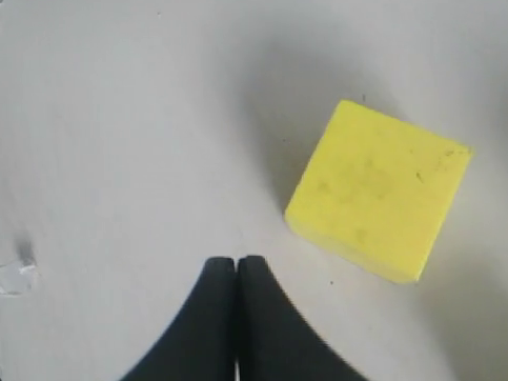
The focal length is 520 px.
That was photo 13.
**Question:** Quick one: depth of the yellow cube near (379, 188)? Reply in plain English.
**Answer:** The yellow cube near (379, 188) sits about 8.7 in away.

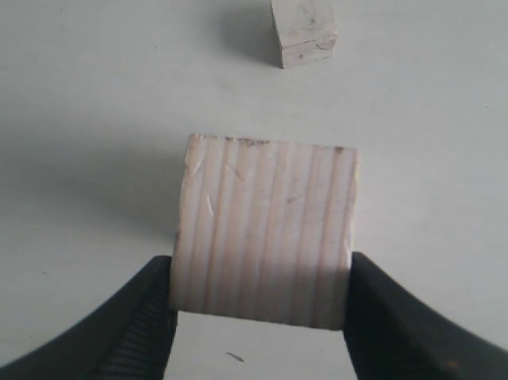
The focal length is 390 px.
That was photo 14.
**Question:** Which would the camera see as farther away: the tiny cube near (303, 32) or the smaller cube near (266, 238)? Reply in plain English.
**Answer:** The tiny cube sits farther back.

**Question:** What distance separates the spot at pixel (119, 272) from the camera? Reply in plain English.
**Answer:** About 12.0 in from the camera.

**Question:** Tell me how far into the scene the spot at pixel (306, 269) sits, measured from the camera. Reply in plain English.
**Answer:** Approximately 4.0 in.

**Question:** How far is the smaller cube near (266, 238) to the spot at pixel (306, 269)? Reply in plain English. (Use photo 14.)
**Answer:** Looks like 0.5 in.

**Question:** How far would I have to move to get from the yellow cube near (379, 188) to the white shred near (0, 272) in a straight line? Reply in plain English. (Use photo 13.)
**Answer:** approx 8.8 in

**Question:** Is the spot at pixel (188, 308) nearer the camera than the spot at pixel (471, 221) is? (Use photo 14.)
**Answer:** Yes

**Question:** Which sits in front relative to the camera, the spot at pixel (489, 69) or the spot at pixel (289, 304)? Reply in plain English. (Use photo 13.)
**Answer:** The spot at pixel (289, 304) is the nearer one.

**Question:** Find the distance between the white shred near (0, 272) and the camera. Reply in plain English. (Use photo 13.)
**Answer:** 12.0 in.

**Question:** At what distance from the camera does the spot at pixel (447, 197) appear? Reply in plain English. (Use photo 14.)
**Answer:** Somewhere near 11.4 in.

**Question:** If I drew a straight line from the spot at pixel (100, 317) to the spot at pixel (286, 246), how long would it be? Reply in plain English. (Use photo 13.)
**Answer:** My estimate is 4.3 in.

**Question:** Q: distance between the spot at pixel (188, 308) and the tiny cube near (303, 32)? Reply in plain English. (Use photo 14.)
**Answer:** roughly 8.5 in

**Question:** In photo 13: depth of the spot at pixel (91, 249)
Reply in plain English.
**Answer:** 11.8 in or so.

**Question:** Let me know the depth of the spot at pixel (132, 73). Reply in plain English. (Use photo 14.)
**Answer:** Roughly 12.5 in from the viewpoint.

